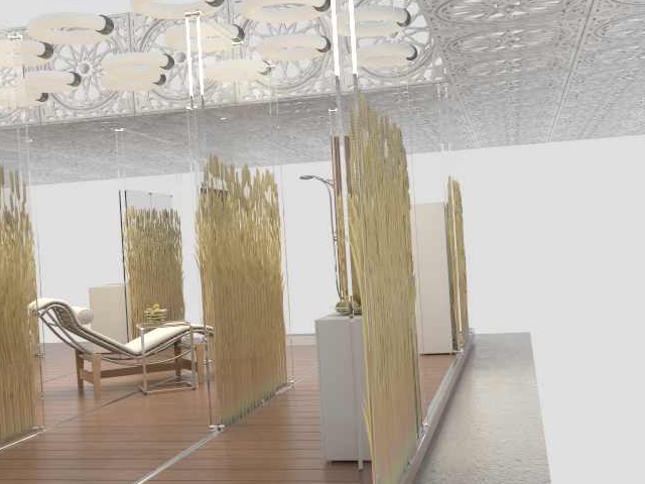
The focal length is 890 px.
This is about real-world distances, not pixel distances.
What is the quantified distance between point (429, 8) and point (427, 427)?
310 cm

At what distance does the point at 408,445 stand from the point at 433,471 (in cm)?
68

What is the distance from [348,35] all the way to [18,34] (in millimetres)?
2939

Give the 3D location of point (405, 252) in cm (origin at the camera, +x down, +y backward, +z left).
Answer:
(6, -466, -43)

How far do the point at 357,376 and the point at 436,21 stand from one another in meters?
4.22

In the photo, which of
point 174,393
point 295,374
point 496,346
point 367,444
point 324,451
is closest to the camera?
point 367,444

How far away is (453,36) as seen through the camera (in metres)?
7.51

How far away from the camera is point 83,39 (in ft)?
25.3

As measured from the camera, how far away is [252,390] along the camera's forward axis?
610 cm

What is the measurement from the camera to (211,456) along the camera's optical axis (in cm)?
483

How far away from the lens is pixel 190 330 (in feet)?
23.8

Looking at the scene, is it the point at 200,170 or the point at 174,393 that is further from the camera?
the point at 174,393

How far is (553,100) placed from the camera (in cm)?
1141

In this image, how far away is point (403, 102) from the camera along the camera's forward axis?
196 inches

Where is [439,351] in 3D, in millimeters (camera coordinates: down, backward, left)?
(1056, -8660, -1132)

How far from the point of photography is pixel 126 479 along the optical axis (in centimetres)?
442

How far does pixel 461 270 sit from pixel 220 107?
404 centimetres

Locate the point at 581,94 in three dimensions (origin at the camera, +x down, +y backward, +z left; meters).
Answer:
(-1.81, -11.06, -3.17)

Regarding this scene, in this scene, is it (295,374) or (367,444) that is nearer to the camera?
(367,444)

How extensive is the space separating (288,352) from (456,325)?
2.39 m

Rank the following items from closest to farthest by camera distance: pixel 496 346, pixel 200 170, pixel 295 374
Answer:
pixel 200 170 < pixel 295 374 < pixel 496 346

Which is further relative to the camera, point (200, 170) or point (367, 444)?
point (200, 170)

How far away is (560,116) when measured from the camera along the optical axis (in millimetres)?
13003
